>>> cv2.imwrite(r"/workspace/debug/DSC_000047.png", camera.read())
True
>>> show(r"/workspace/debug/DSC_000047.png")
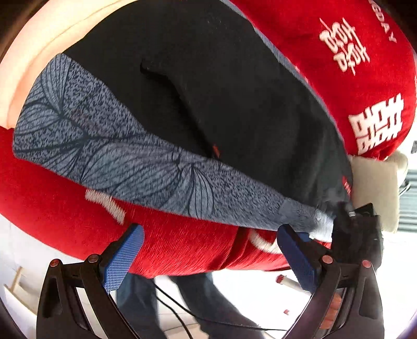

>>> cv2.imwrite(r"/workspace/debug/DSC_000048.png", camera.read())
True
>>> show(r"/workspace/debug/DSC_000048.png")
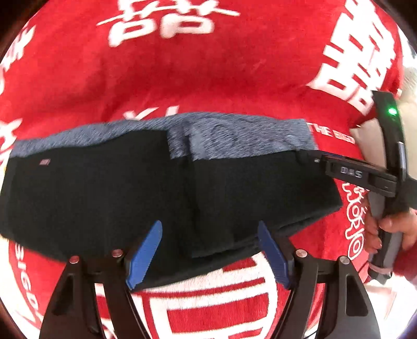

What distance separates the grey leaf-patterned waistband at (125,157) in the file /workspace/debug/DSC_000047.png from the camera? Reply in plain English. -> Estimated at 7.6 cm.
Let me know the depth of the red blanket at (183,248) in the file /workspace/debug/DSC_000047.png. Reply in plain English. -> Its depth is about 14.9 cm.
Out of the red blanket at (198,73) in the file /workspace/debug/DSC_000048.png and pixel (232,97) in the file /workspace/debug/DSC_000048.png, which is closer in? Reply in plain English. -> Closer: the red blanket at (198,73) in the file /workspace/debug/DSC_000048.png
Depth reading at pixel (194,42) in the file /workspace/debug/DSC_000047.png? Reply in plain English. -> 11.1 cm.
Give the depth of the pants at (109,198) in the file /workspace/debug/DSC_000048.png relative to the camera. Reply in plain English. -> 19.5 cm or so.
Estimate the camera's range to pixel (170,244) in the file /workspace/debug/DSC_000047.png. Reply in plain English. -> The depth is 14.1 cm.
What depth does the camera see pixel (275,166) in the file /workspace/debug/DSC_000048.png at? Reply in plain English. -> Depth: 19.4 cm.
